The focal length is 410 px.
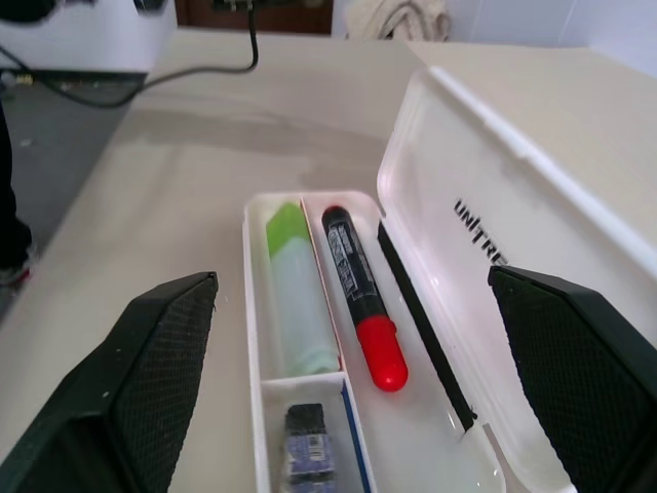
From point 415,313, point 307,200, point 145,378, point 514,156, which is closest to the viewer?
point 145,378

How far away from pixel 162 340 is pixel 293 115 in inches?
14.51

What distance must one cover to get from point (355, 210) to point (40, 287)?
0.195m

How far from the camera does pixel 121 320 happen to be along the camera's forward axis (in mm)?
71

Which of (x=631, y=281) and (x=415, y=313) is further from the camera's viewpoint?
(x=415, y=313)

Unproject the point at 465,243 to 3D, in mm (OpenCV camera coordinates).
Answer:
(64, -1, 182)

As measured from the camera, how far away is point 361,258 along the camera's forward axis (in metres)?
0.228

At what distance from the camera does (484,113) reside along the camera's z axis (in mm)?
169

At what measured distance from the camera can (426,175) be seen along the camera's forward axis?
21.4 cm

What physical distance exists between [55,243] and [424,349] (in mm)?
232

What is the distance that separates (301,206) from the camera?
256 millimetres

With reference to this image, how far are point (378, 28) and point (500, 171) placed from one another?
0.982 m

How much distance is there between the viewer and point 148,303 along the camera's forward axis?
0.248 ft

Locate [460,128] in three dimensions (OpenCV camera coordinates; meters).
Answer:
(0.063, -0.053, 0.184)

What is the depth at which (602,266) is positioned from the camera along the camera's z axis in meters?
0.119

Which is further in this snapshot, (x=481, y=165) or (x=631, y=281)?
(x=481, y=165)

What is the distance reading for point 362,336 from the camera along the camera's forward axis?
19.2 cm
